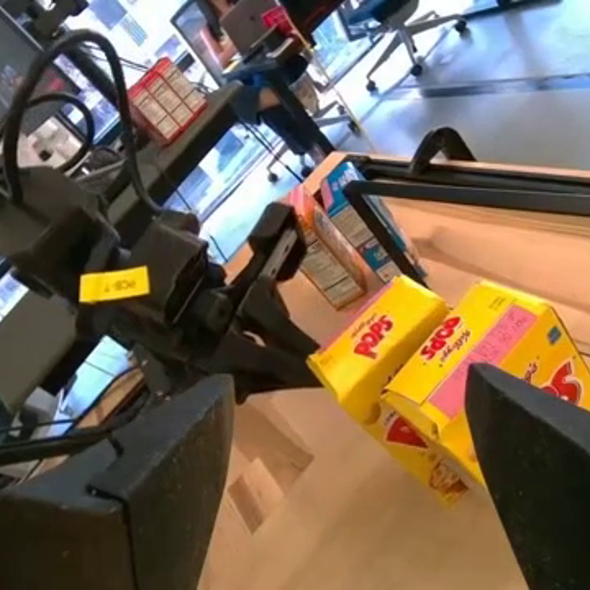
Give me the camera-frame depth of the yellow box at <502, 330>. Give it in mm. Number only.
221
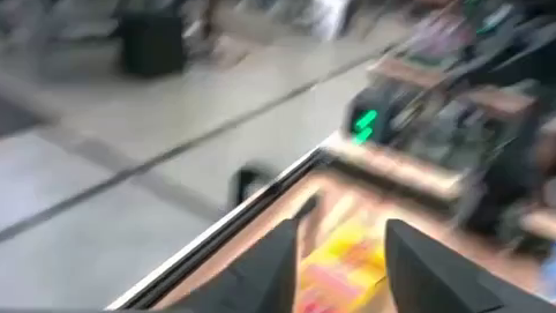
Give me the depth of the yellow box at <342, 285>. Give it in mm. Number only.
337
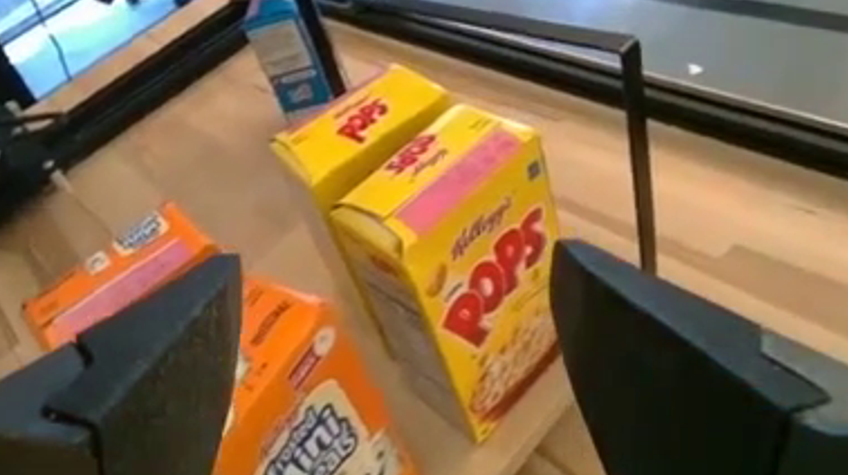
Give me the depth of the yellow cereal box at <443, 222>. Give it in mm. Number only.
253
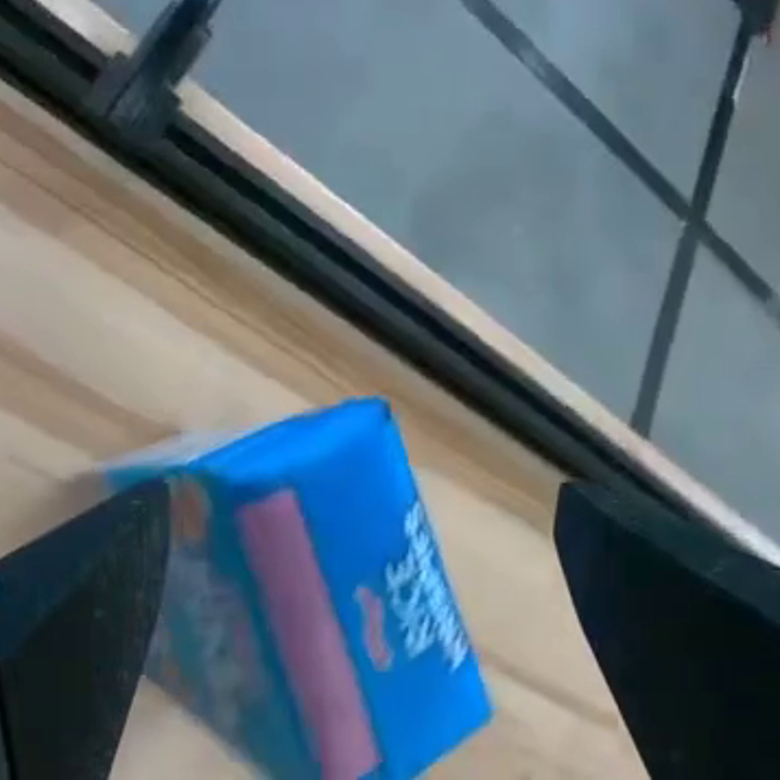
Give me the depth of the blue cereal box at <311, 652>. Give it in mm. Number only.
125
